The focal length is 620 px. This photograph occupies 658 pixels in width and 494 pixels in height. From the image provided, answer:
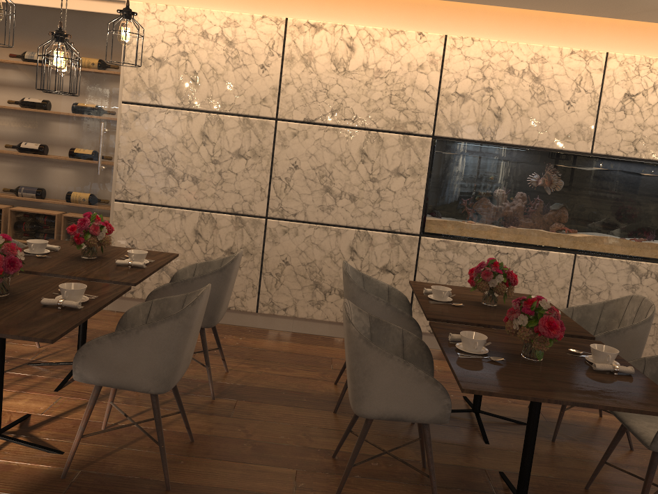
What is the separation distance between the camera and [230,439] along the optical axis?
10.7ft

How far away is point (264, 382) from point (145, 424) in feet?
3.05

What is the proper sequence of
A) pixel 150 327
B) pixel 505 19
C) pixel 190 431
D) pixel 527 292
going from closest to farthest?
pixel 150 327
pixel 190 431
pixel 505 19
pixel 527 292

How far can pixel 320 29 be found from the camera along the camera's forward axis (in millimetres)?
4710

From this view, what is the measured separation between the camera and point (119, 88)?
4.85 m

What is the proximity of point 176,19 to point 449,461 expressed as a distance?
3698 mm

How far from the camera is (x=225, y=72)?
4.78m

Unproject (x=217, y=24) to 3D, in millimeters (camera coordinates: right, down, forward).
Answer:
(-874, -1740, 4716)

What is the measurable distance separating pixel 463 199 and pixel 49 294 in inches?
125

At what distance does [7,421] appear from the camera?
10.4 ft

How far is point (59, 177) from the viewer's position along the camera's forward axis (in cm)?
499

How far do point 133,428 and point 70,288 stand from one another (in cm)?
84

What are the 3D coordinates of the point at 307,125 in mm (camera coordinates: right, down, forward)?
(-174, -963, 4836)

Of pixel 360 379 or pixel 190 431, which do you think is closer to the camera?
pixel 360 379

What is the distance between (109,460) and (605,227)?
3970mm

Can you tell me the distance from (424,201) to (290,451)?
2413mm

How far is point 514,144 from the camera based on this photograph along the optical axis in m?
4.83

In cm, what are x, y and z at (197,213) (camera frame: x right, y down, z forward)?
(-106, -27, 497)

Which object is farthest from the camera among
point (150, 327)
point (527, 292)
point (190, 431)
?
point (527, 292)

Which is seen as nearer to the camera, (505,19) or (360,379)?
(360,379)

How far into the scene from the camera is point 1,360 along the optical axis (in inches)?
113

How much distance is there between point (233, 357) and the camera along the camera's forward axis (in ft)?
14.5

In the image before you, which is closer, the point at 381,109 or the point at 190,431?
the point at 190,431
